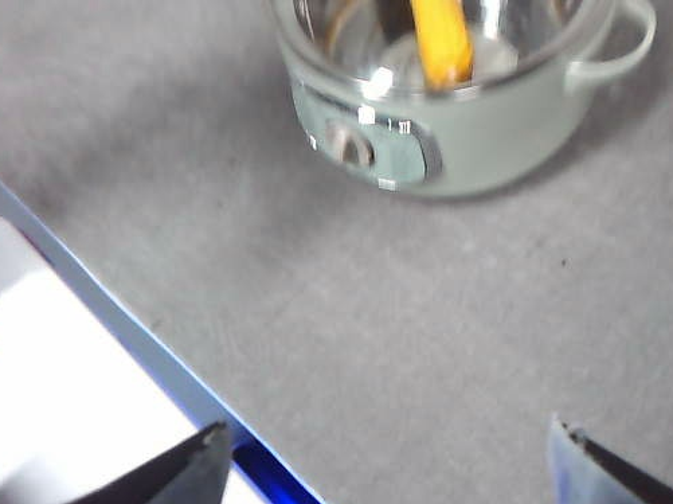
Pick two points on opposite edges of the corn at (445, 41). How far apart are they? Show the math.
Actual span ≈ 3.9 cm
Edge pixels: (418, 48), (470, 36)
Span in pixels = sqrt((470 - 418)^2 + (48 - 36)^2) = 53 px
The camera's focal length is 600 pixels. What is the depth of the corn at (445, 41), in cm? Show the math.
Depth = focal length * actual span / span in pixels = 600 * 3.9 / 53 = 44.2 cm
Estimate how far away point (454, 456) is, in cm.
42.8
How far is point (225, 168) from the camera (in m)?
0.533
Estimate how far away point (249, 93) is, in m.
0.557
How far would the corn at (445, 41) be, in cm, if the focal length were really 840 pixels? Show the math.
Depth = focal length * actual span / span in pixels = 840 * 3.9 / 53 = 61.8 cm
